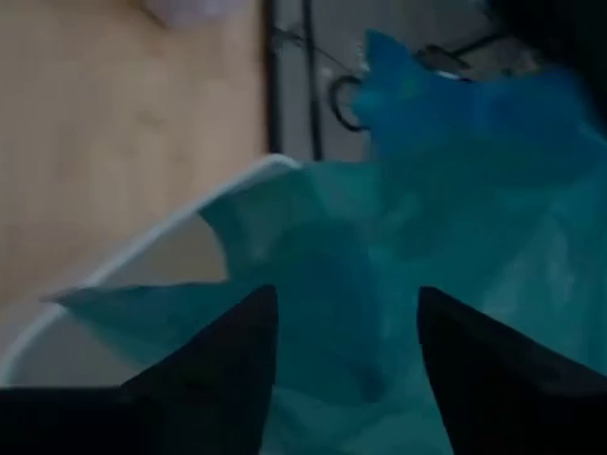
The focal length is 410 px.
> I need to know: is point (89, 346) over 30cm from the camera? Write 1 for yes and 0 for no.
1
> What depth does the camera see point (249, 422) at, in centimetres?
about 7.4cm
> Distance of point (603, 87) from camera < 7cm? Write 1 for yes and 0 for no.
0
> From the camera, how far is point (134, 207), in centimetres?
about 51.8cm
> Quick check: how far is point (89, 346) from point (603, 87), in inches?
about 19.6in
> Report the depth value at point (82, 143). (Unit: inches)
about 18.8in
